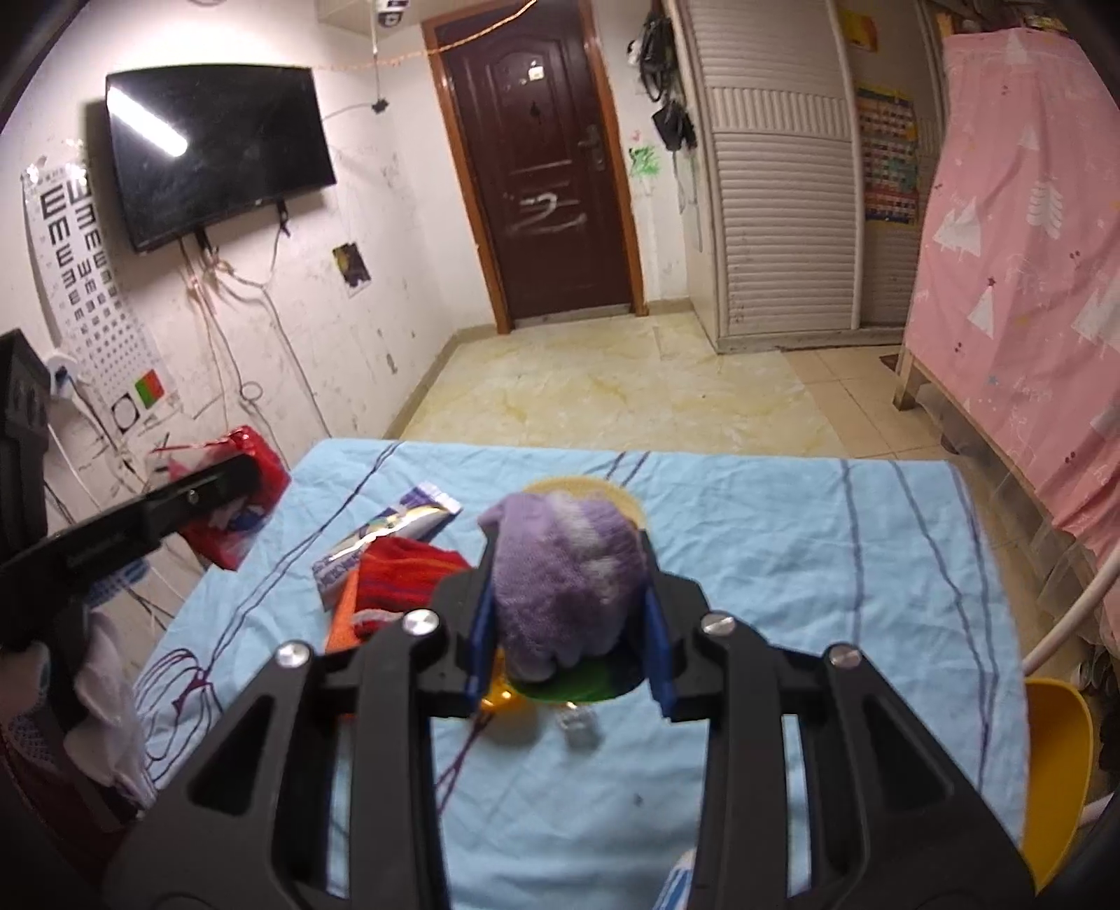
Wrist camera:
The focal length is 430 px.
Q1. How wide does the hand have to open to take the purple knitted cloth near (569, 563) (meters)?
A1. 0.034 m

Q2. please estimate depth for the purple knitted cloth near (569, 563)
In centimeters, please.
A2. 9.0 cm

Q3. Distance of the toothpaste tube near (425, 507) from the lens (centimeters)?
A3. 28.8 cm

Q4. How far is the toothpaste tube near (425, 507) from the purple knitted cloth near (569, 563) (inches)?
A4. 8.7 in

